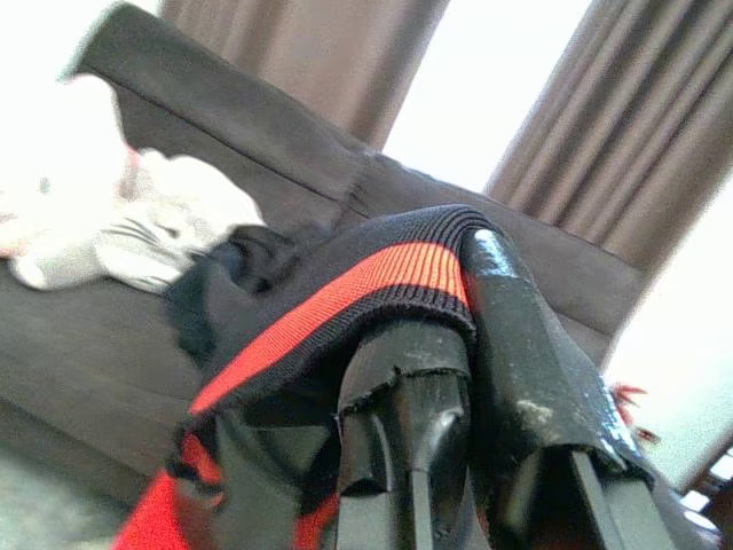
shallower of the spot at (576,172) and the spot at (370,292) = spot at (370,292)
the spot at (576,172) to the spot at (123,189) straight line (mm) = 1264
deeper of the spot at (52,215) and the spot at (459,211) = spot at (52,215)
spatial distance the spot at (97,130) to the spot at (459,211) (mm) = 1060
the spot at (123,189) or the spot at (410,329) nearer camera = spot at (410,329)
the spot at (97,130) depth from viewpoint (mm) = 947
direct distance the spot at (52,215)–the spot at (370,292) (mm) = 935
